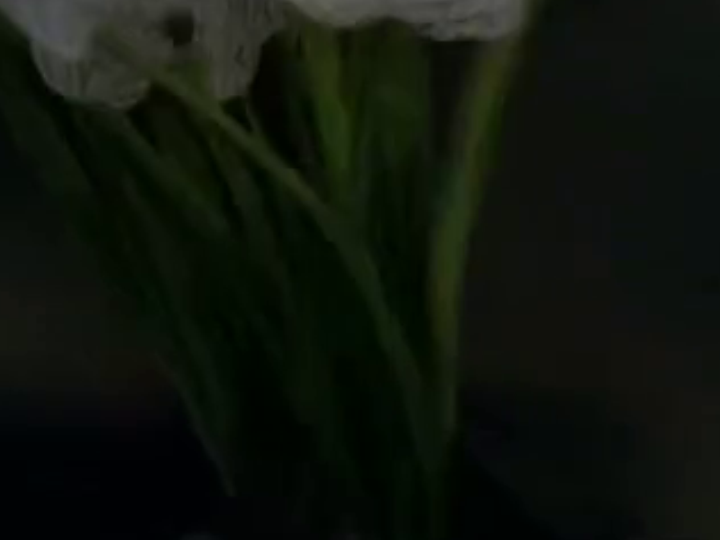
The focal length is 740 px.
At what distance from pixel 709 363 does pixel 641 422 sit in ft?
0.051

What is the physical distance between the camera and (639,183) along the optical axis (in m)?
0.126

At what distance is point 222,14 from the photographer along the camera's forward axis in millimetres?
88

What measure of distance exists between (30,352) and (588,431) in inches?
3.49

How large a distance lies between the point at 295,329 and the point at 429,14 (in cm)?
4.1

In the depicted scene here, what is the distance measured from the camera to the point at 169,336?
0.097 meters

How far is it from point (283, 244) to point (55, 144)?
0.033 meters

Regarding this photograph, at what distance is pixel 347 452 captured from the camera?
0.315 ft

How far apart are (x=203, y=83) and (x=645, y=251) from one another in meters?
0.077

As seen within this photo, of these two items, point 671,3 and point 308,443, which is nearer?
point 308,443

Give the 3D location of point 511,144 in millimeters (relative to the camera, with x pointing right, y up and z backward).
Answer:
(23, 19, -115)

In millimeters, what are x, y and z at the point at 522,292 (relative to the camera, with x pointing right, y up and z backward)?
(26, -4, -121)

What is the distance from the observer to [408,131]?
97 mm

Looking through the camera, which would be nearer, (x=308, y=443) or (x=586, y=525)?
(x=308, y=443)

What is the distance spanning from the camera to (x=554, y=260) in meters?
0.123

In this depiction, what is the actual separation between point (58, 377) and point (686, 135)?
10.9 centimetres

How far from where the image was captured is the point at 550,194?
123 mm

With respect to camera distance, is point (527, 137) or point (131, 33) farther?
point (527, 137)

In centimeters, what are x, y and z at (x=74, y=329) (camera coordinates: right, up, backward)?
(-4.2, -0.9, -10.5)

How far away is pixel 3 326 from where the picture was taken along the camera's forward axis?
107mm

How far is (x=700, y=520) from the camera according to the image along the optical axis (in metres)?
0.122
